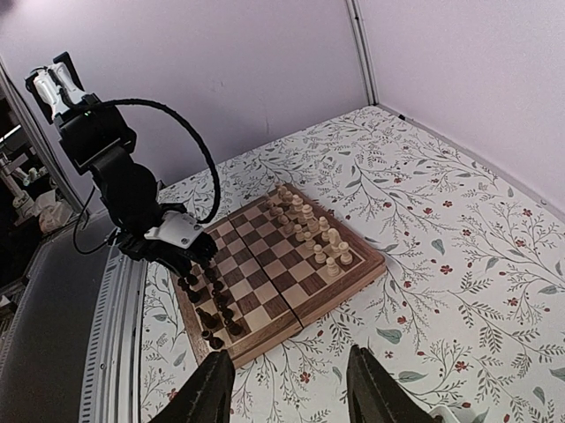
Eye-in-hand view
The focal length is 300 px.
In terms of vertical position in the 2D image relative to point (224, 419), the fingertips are further up.
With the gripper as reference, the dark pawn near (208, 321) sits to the left.
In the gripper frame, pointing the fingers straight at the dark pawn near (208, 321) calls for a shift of 103 mm left and 213 mm down.
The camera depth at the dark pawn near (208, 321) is 383 mm.
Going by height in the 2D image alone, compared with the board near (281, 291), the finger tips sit lower.
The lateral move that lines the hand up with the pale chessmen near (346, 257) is 86 mm right.
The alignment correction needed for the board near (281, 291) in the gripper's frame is 4 mm left and 185 mm down.
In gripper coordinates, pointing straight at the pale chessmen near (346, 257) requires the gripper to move down.
